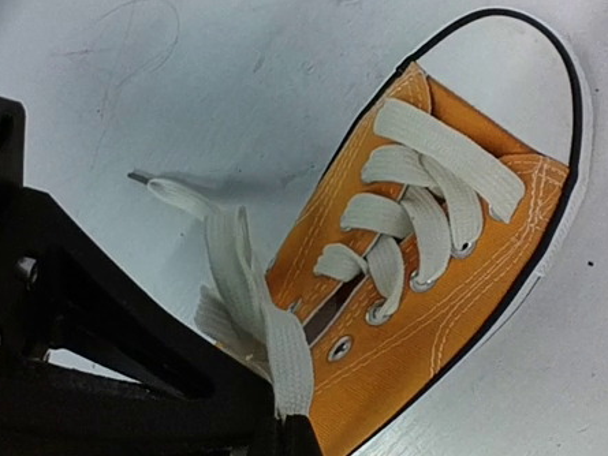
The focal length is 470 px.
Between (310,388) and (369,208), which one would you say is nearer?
(310,388)

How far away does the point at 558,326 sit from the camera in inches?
6.34

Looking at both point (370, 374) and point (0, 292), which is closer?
point (0, 292)

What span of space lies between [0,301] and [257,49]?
0.610ft

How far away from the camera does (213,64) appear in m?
0.236

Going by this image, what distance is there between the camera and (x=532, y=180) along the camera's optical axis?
13.6 centimetres

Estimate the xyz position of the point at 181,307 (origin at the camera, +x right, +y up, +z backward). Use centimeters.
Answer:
(-6.0, -4.0, -22.5)

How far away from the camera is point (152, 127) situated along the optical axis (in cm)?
24.7

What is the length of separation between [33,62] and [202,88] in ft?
0.588

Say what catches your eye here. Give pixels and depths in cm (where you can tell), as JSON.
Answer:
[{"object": "shoe", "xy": [459, 275], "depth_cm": 14.2}, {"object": "folded white lace", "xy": [246, 275]}]

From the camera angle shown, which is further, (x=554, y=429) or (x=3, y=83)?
(x=3, y=83)

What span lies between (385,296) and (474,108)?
0.065 metres

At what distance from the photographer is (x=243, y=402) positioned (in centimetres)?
9.9

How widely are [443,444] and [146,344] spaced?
0.426 feet

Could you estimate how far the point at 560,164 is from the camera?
13.5 centimetres

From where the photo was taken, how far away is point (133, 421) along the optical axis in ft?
0.262

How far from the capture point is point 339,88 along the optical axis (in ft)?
0.680

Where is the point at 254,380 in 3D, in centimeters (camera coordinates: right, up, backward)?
(-1.1, -3.5, -10.5)
